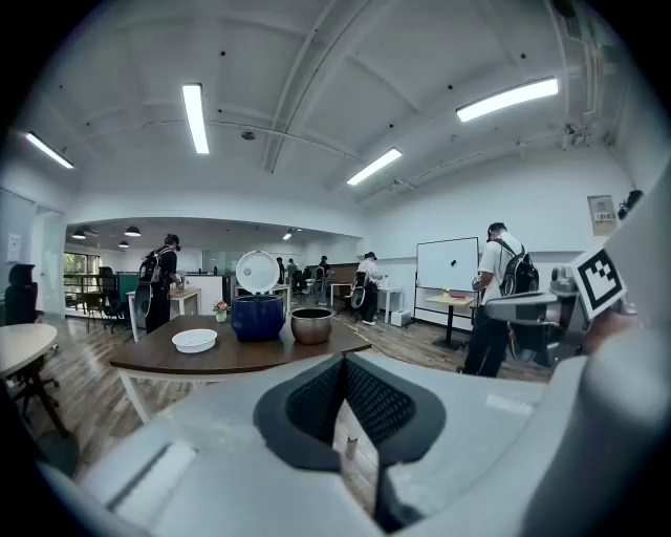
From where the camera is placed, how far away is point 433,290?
279.7 centimetres

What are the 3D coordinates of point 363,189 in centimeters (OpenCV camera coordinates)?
(58.4, -219.1, 376.6)

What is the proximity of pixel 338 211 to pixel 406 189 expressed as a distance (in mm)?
1768

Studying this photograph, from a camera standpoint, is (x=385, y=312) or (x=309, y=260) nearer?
(x=385, y=312)

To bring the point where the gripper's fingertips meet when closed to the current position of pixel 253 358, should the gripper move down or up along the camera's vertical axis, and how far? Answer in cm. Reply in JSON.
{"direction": "down", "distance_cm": 28.4}

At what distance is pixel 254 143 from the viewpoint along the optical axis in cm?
227.4

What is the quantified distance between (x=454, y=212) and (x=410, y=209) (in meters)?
1.002

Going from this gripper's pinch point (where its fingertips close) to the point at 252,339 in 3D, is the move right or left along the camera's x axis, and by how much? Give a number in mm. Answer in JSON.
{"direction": "left", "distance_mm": 435}

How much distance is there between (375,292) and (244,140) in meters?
3.947

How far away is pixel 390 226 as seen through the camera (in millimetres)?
3695

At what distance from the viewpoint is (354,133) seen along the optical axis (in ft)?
7.013

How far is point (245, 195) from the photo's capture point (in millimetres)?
2851

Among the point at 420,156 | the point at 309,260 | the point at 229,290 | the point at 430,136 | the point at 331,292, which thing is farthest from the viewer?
the point at 309,260

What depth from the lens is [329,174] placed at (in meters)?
3.346

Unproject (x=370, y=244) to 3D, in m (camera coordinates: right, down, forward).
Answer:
(0.830, -0.810, 4.283)

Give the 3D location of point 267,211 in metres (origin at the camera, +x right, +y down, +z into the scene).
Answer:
(-1.575, -1.365, 3.120)

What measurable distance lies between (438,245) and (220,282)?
417.2cm

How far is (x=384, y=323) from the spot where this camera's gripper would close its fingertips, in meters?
3.345

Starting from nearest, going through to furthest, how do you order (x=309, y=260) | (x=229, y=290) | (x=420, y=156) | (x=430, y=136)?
(x=430, y=136)
(x=420, y=156)
(x=229, y=290)
(x=309, y=260)

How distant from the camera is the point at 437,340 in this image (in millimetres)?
2218

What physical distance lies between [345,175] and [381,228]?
1570mm

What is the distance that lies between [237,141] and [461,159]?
4036 millimetres

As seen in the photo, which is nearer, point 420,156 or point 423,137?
point 423,137

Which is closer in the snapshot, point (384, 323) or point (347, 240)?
point (384, 323)

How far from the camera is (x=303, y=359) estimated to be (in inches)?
22.83

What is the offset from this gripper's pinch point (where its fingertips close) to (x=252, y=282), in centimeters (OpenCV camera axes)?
(-54.8, -0.1, 78.2)

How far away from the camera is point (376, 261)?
416.2 centimetres
